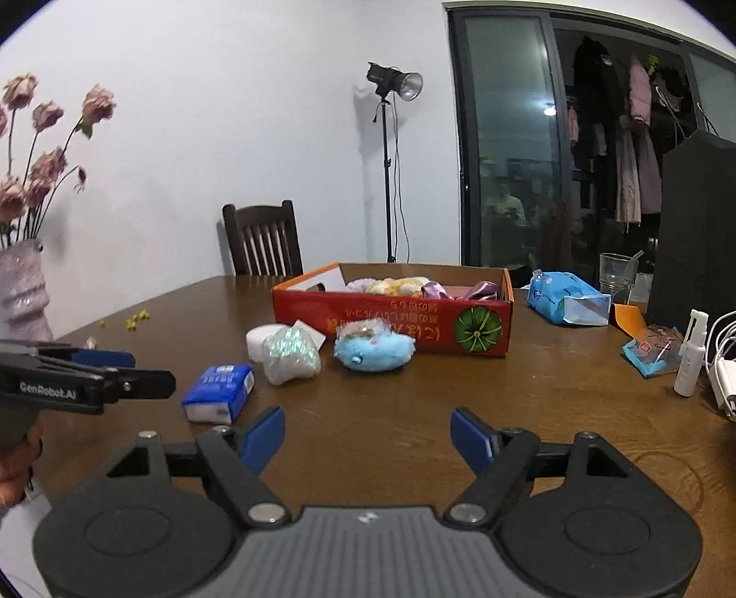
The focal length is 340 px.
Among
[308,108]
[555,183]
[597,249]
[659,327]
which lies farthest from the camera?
[597,249]

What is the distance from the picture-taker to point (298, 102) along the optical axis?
1.27m

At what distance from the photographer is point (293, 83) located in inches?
47.13

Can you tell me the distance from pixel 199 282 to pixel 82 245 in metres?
0.41

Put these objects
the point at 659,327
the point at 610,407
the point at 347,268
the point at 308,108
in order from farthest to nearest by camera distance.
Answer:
the point at 308,108 → the point at 347,268 → the point at 659,327 → the point at 610,407

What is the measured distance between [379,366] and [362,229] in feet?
5.94

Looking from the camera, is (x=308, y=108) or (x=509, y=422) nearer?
(x=509, y=422)

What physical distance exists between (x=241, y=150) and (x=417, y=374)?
1093 millimetres

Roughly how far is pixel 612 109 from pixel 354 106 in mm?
1867

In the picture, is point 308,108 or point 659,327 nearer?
point 659,327

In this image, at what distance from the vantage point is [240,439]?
3.82 inches

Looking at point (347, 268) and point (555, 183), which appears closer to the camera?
point (347, 268)

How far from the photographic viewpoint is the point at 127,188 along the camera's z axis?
0.67 metres

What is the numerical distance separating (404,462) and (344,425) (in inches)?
2.69

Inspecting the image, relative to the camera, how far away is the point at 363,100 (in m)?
1.74

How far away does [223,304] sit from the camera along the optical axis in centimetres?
68.8

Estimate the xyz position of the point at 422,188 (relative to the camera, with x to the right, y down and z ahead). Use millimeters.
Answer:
(306, -836, 1841)

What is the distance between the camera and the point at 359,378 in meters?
0.36

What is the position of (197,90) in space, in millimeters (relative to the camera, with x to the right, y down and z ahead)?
(-545, -770, 783)

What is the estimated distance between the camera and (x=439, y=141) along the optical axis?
171.4 cm

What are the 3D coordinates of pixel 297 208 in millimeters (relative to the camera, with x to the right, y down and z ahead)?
(-314, -550, 1418)

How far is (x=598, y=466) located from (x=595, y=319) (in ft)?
1.62

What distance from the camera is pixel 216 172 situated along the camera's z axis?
0.95m
